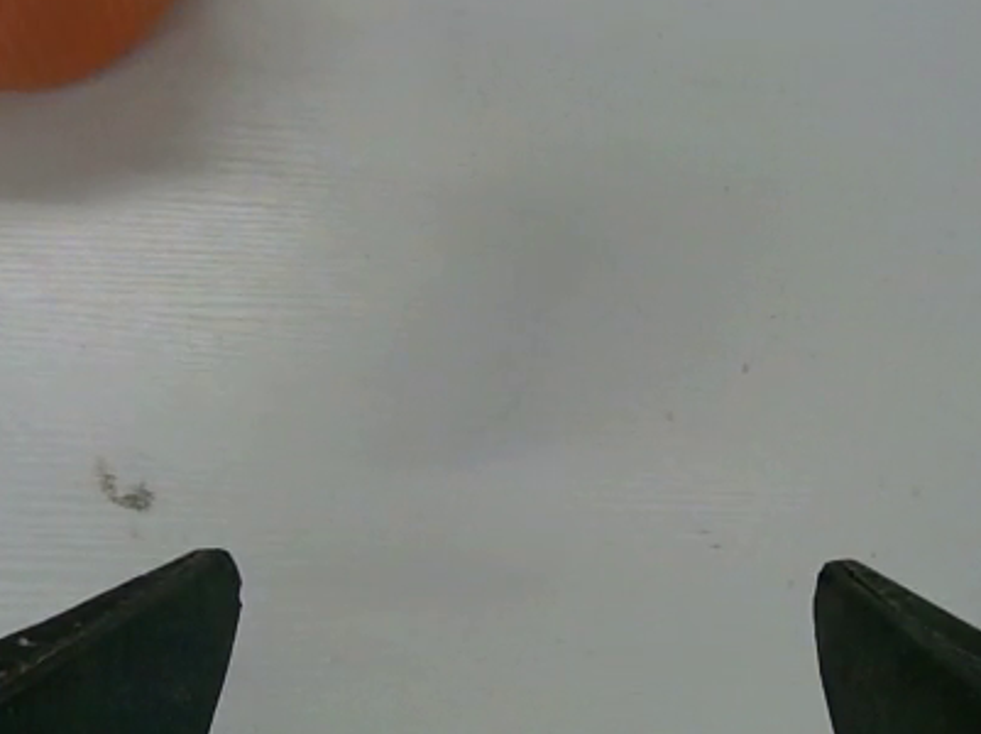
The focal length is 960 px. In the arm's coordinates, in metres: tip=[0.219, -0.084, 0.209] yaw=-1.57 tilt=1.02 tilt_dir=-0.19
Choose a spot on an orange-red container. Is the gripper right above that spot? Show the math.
Orange-red container: pixel (30, 15)
Going straight down, the gripper lands at: (378, 571)
Error right in the picture ≈ -0.111 m
Error up in the picture ≈ 0.161 m
Picture right, in the arm's axes = (cos(yaw), sin(yaw)) = (cos(-1.57), sin(-1.57)) = (0.001, -1.000)
Picture up, in the arm's axes = (-sin(yaw), cos(yaw)) = (1.000, 0.001)
Move = error right × picture right + error up × picture up = -0.111 × (0.001, -1.000) + 0.161 × (1.000, 0.001) = (0.161, 0.111) m
Goal = tip + move = (0.219, -0.084) + (0.161, 0.111) = (0.380, 0.027) m
Distance to move = √(0.161² + 0.111²) = 0.196 m
Lined up (within 0.02 m)? 0.196 ≥ 0.02, so no
